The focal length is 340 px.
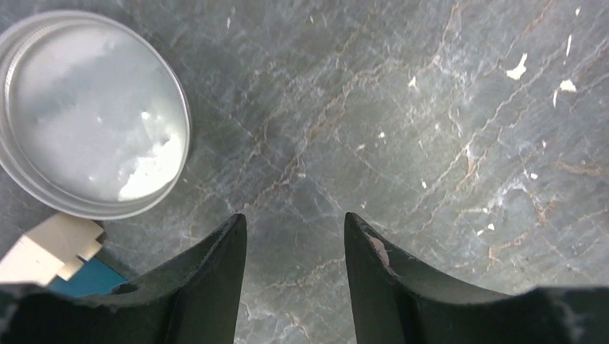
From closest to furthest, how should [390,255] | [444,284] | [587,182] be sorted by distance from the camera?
1. [444,284]
2. [390,255]
3. [587,182]

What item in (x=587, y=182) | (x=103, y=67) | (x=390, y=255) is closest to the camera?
(x=390, y=255)

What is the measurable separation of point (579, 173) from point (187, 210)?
0.190 meters

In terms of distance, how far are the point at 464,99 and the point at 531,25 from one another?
0.039 m

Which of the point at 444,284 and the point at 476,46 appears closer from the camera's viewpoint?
the point at 444,284

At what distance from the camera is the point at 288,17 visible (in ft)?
0.465

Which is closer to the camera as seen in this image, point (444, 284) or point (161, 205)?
point (444, 284)

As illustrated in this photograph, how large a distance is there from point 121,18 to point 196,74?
37mm

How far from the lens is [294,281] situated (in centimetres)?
17.7

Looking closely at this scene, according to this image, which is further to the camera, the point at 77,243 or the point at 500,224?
the point at 500,224

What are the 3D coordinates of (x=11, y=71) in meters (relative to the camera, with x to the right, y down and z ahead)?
(-0.121, -0.041, 0.139)

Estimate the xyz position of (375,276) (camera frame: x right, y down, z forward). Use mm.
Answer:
(18, 27, 87)

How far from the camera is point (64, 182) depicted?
15.7 centimetres

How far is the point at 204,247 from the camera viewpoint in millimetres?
103

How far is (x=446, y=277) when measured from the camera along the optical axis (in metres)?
0.082

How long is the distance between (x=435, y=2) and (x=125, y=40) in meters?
0.128

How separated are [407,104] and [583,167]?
0.305 feet

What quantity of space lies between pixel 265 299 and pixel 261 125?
92 millimetres

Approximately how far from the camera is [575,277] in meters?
0.183

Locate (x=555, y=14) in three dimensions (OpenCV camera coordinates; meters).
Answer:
(0.105, -0.066, 0.146)

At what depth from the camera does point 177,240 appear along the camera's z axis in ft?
0.551

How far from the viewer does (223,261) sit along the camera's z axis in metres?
0.100

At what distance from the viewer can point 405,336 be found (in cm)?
6.5
